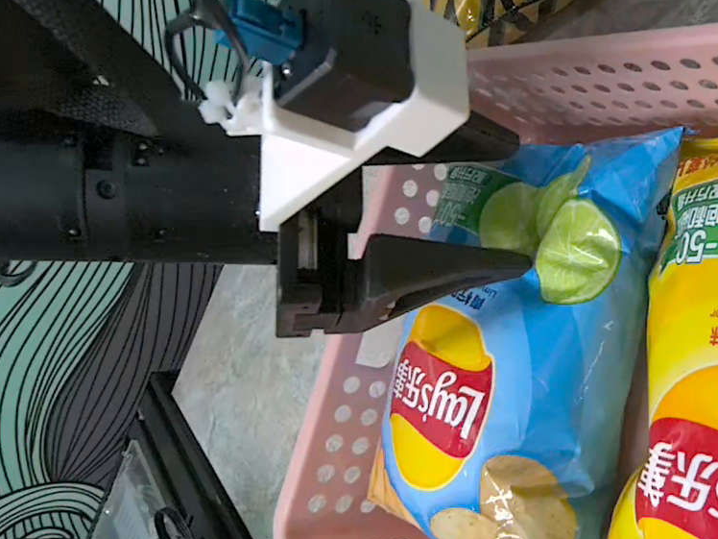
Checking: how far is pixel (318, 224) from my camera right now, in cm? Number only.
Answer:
26
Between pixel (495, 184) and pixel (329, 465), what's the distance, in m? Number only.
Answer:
0.16
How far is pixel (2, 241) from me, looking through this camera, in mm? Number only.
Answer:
272
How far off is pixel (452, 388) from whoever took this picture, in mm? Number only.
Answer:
289
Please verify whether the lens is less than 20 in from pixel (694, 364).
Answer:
Yep
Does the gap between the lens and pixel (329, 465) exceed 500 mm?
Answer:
Nope
